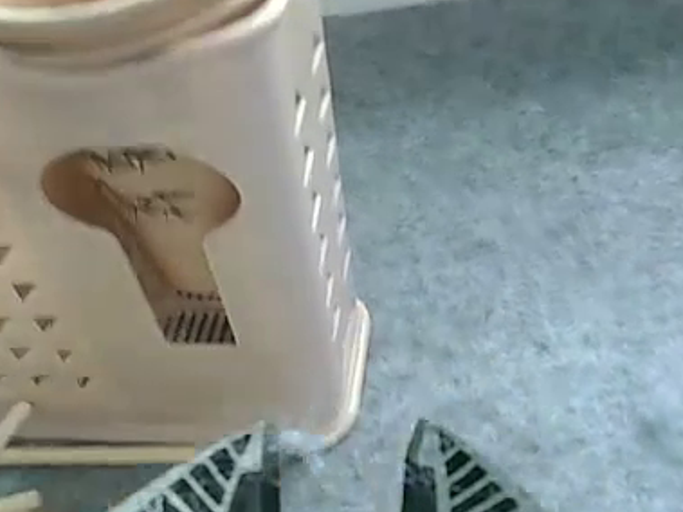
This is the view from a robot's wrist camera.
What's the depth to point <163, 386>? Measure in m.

Around 0.257 m.

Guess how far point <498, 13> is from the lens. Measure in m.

0.466 m or so.

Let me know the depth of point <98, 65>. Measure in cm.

I'd estimate 16.9 cm.

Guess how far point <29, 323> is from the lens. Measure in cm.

It's about 24.2 cm away.

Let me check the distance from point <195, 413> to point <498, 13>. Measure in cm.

I get 30.7 cm.

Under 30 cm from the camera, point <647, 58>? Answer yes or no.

No

